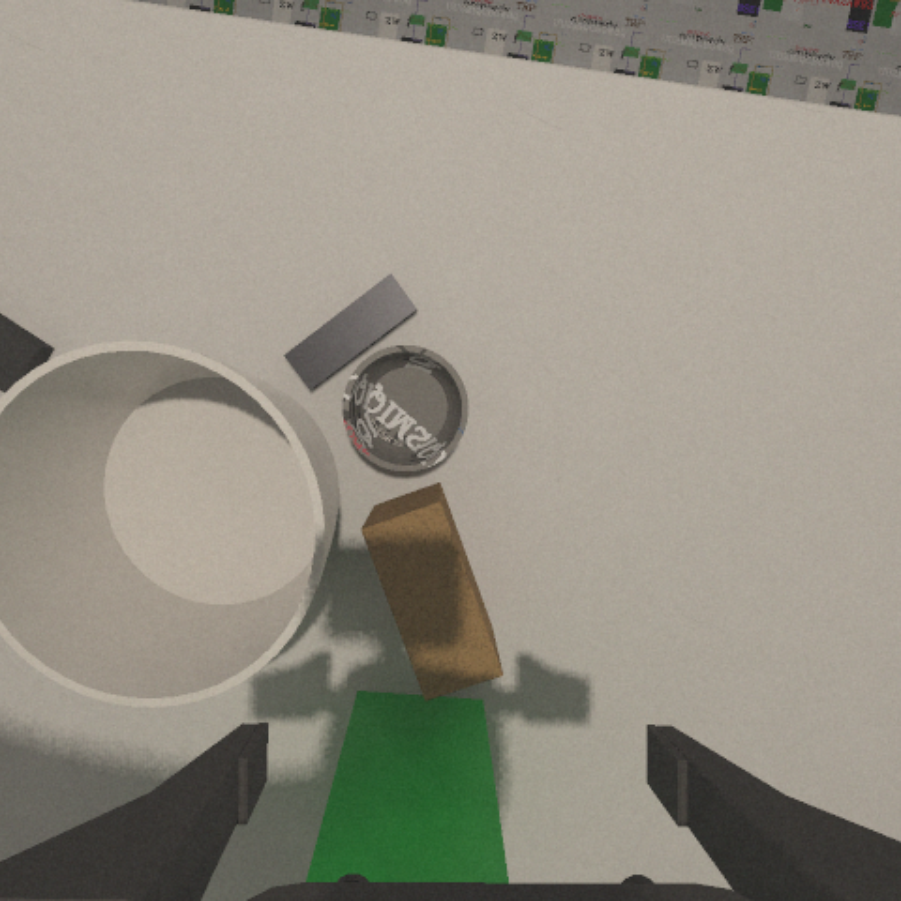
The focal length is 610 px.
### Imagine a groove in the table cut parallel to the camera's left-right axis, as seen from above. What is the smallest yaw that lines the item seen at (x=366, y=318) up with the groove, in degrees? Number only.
36

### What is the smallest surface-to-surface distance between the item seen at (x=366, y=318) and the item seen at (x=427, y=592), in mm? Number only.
70

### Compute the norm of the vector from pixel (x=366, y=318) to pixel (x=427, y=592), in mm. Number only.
141

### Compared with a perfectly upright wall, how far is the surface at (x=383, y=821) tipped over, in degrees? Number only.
0

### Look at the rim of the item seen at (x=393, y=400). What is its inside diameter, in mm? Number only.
56

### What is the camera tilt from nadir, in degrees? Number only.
6

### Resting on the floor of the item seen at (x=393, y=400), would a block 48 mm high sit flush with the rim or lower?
no

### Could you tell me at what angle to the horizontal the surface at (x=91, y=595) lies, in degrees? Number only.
84

